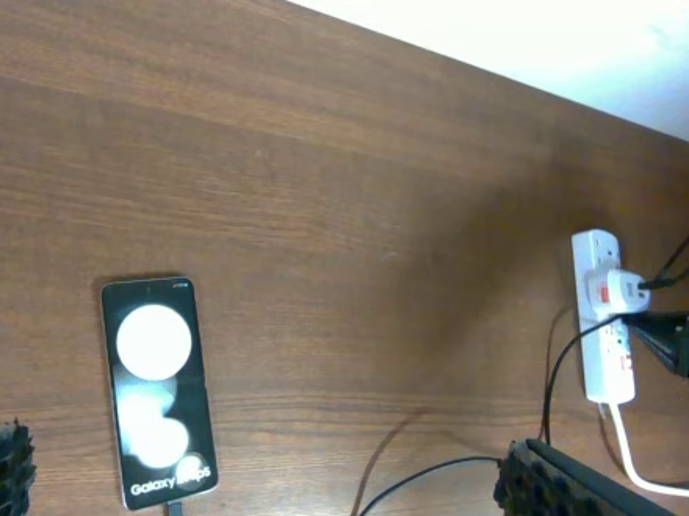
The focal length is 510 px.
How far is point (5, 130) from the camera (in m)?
0.373
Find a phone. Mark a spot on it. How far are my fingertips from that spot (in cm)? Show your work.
Where the fingertips would meet: at (271, 462), depth ≈ 9.5 cm
Phone: at (147, 305), depth ≈ 39.0 cm
Forward = object depth − fingertip depth = 39.0 − 9.5 = 29.5 cm
Right of the fingertips ≈ -9.7 cm
Down from the fingertips ≈ -1.6 cm
Straight-line distance = √(forward² + right² + down²) = √(29.5² + (-9.7)² + (-1.6)²) = 31.1 cm
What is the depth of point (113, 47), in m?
0.420
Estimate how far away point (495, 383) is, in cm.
54.1
